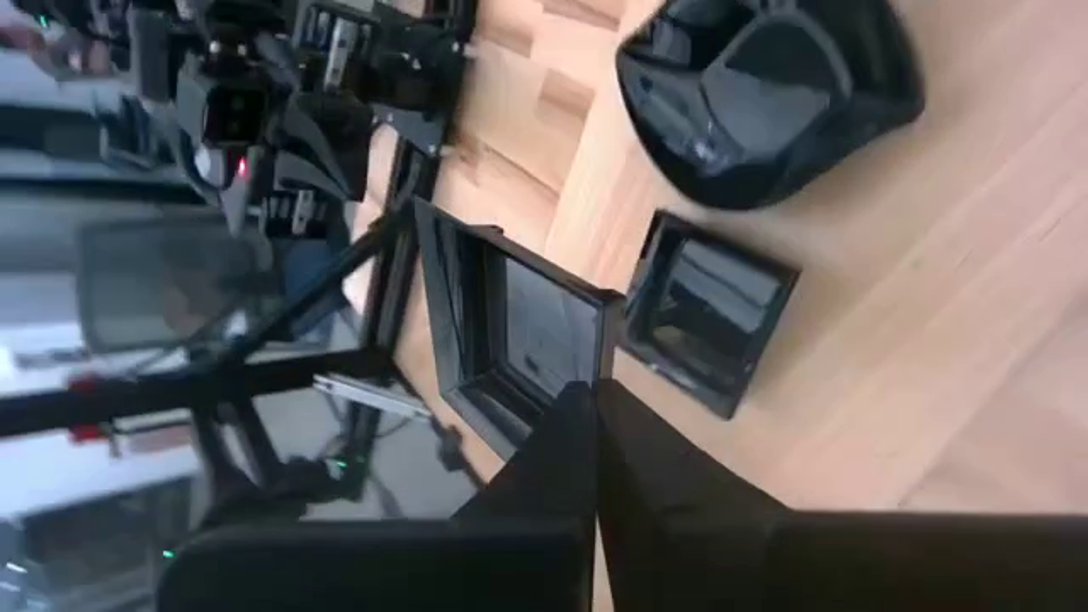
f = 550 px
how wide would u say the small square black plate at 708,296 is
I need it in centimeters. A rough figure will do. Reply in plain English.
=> A gripper closing on the small square black plate at 708,296 needs an opening of about 6 centimeters.
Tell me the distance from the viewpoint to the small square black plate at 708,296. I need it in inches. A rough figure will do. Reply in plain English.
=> From the viewpoint of this photo, the small square black plate at 708,296 is 8 inches away.
